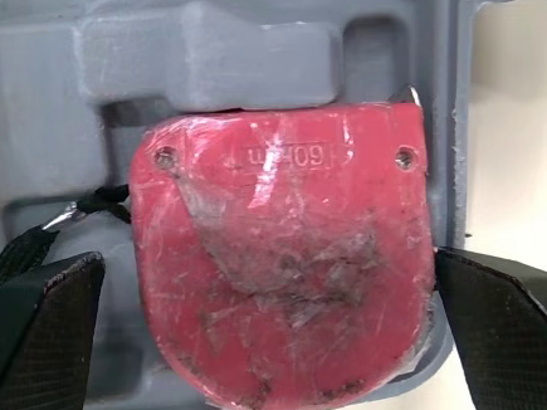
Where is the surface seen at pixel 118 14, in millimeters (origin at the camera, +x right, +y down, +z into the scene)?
(-29, -35, 89)

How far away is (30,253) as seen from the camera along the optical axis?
94mm

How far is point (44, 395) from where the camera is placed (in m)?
0.066

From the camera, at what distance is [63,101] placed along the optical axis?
0.091m

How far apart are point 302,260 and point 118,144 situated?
43 mm

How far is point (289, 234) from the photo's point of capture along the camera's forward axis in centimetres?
9.0

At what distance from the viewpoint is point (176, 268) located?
88 millimetres

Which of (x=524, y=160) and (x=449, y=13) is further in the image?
(x=524, y=160)

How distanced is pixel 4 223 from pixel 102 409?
0.043 meters

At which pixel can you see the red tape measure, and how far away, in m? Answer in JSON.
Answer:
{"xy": [282, 263], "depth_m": 0.090}

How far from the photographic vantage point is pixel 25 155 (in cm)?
9.2

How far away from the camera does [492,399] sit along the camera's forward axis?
8.3cm

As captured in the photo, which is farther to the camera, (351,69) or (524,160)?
(524,160)

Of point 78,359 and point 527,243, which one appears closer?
point 78,359

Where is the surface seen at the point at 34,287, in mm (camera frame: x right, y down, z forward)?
(-36, 12, 71)

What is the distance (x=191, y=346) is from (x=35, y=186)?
0.044 m

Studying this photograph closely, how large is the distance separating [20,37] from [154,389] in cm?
7.4

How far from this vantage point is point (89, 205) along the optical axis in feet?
0.316
